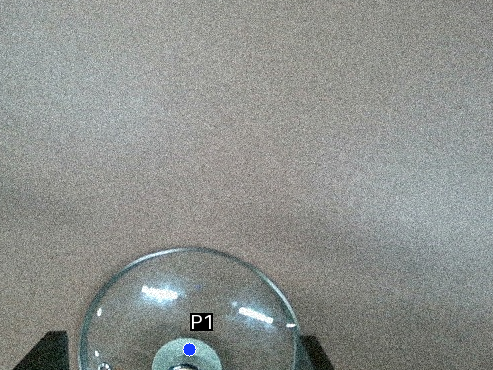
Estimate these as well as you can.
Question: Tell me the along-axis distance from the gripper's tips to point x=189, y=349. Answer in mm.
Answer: Around 209 mm.

